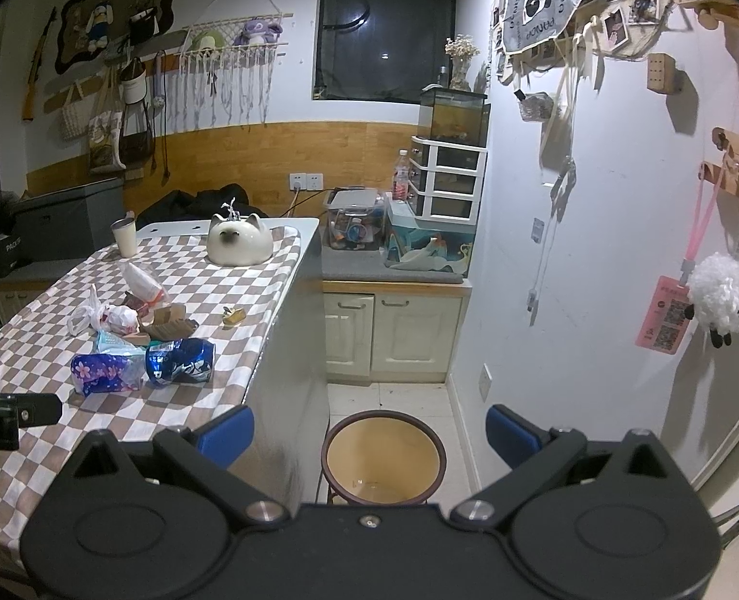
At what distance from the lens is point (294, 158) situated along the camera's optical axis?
165.0 centimetres

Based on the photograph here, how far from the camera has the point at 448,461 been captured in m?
1.20

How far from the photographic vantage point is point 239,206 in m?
1.50

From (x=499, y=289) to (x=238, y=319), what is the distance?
77.1 centimetres

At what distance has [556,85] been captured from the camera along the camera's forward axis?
0.63 meters

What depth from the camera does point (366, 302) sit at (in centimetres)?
135.3

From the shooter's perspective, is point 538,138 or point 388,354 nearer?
point 538,138

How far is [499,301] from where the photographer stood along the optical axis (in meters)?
1.04

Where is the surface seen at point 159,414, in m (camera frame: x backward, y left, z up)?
(-0.393, 0.276, -0.146)

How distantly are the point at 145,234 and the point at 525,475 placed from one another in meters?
1.33

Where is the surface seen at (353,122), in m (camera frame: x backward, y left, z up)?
(-1.583, 0.079, 0.861)

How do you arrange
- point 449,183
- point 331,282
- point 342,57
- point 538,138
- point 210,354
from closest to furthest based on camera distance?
1. point 210,354
2. point 538,138
3. point 449,183
4. point 331,282
5. point 342,57

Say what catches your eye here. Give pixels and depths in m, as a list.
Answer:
- wall (581,274): 0.605 m
- can (181,361): 0.424 m
- bin (385,459): 0.797 m

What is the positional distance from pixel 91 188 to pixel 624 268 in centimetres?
206.7

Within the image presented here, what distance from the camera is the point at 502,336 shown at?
100.4 cm

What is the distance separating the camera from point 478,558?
0.138 ft

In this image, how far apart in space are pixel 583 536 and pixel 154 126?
84.08 inches

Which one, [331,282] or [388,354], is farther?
[388,354]
